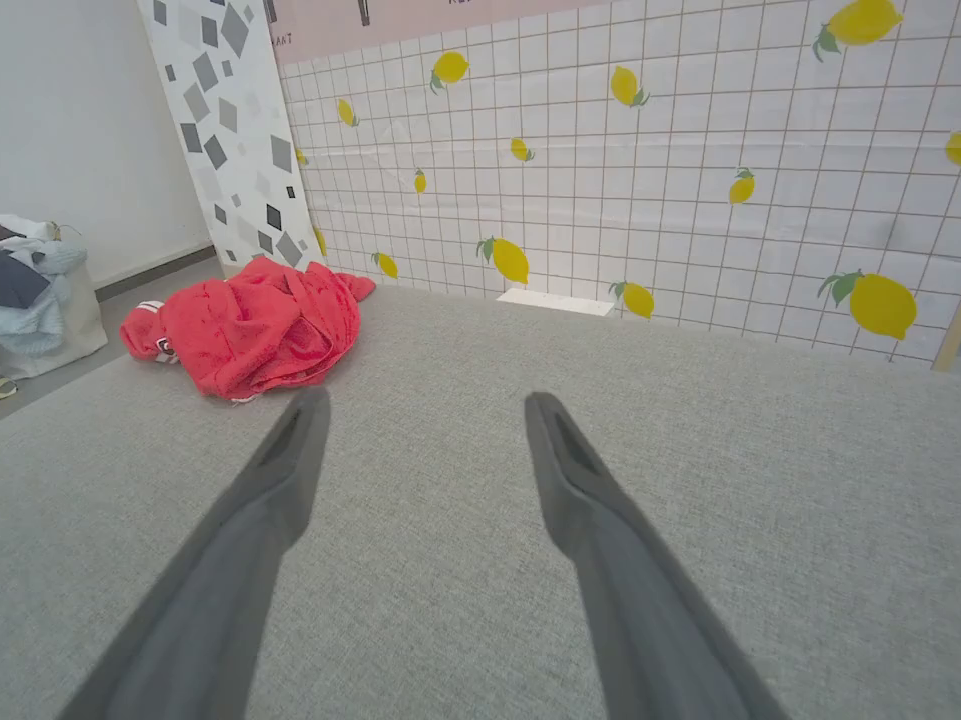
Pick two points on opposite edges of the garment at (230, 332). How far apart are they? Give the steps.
True size ≈ 20.3 cm
Edge pixels: (131, 353), (356, 307)
Size in pixels = √((356 − 131)² + (353 − 307)²) = 230 px
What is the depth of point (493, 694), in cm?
17.5
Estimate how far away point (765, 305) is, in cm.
77.1
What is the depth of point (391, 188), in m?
1.109
